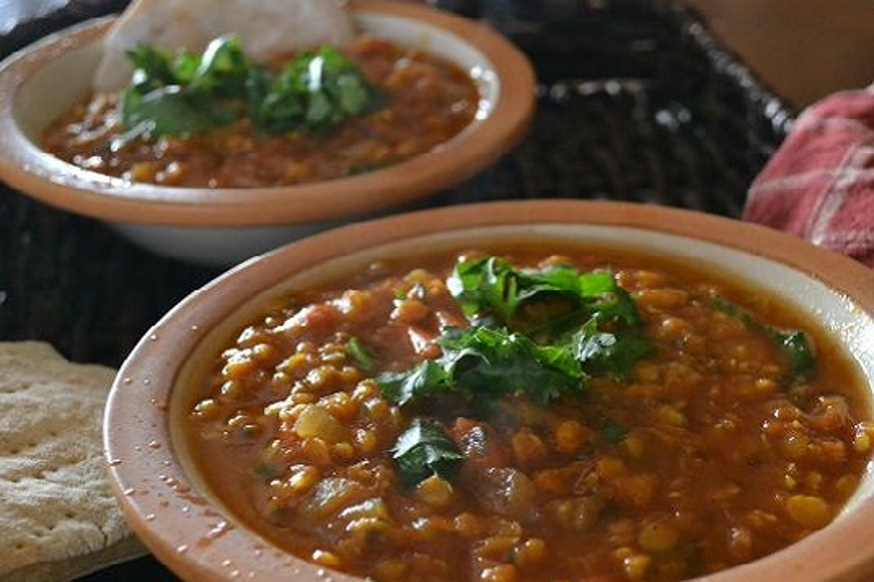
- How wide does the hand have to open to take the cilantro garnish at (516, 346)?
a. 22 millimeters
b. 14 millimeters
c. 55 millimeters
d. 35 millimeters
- c. 55 millimeters
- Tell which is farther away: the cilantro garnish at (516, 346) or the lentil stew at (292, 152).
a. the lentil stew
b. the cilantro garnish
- a. the lentil stew
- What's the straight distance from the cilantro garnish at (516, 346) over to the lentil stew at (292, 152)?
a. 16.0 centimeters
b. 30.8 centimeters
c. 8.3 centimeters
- a. 16.0 centimeters
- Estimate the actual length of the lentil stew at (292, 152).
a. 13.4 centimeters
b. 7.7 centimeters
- a. 13.4 centimeters
